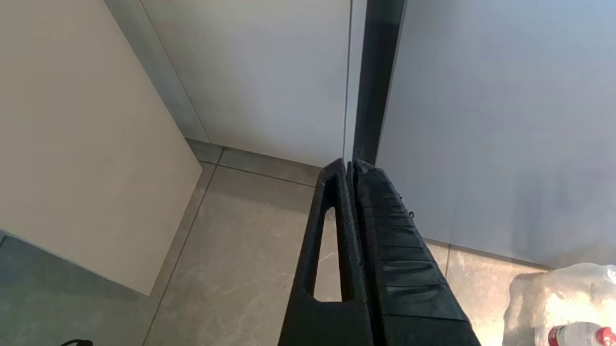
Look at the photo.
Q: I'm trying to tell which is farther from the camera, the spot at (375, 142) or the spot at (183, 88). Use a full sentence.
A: Checking the spot at (375, 142) against the spot at (183, 88), the farther from the camera turns out to be the spot at (183, 88).
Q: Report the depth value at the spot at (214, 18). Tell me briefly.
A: The spot at (214, 18) is at a depth of 22.5in.
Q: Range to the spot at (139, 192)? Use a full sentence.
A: The spot at (139, 192) has a depth from the camera of 27.1in.
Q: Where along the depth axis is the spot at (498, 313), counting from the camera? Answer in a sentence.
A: The distance from the camera to the spot at (498, 313) comes out to 32.5in.
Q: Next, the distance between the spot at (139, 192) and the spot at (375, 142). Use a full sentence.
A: As the crow flies, the spot at (139, 192) to the spot at (375, 142) is 15.8in.
